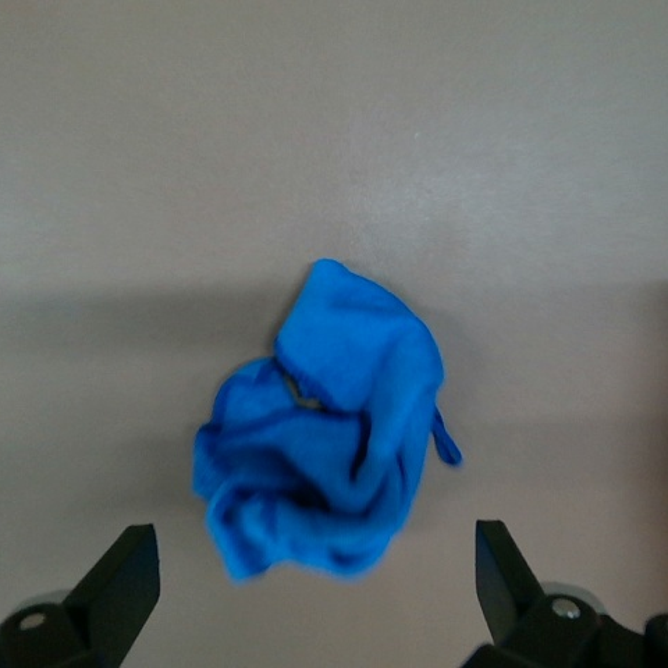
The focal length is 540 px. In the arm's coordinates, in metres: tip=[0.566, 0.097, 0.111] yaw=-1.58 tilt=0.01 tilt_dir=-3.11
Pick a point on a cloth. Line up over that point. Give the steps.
Cloth: pixel (311, 448)
Where the gripper would land: (326, 448)
Error right in the image ≈ -0.007 m
Error up in the image ≈ -0.001 m
Image right, in the arm's axes = (cos(yaw), sin(yaw)) = (cos(-1.58), sin(-1.58)) = (-0.009, -1.000)
Image up, in the arm's axes = (-sin(yaw), cos(yaw)) = (1.000, -0.009)
Move = error right × image right + error up × image up = -0.007 × (-0.009, -1.000) + (-0.001) × (1.000, -0.009) = (-0.001, 0.007) m
New position = tip + move = (0.566, 0.097) + (-0.001, 0.007) = (0.565, 0.104) m
Length of the move = √((-0.001)² + 0.007²) = 0.007 m
Already lined up (within 0.02 m)? 0.007 < 0.02, so yes
